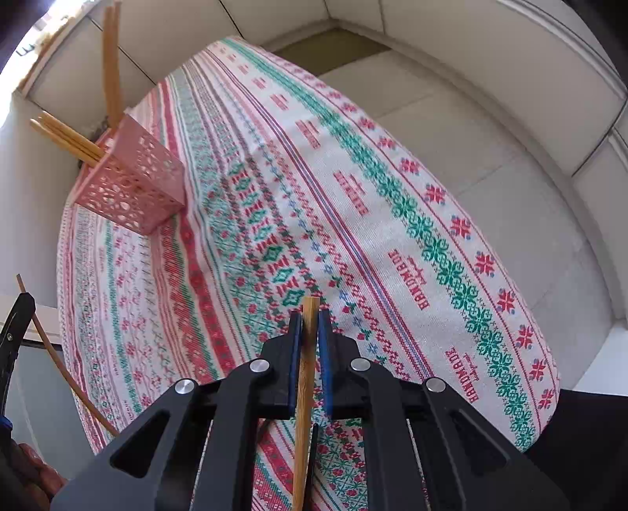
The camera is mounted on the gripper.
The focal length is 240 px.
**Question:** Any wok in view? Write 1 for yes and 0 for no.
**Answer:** 0

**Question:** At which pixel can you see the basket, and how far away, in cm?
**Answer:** (134, 189), 16 centimeters

